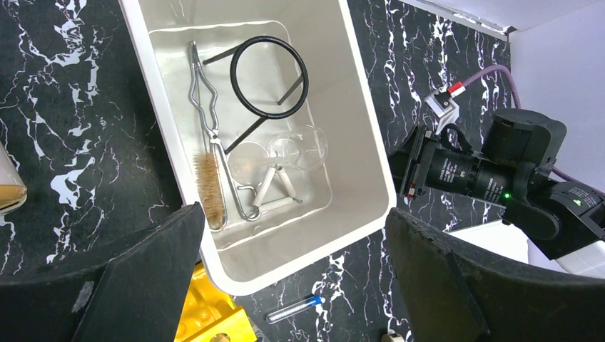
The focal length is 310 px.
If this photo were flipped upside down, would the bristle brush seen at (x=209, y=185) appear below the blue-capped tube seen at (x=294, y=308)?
yes

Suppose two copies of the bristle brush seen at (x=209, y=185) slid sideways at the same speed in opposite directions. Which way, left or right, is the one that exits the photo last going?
right

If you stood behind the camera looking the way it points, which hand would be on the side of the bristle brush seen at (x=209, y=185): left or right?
left

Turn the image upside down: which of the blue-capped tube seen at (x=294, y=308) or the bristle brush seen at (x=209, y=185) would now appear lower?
the bristle brush

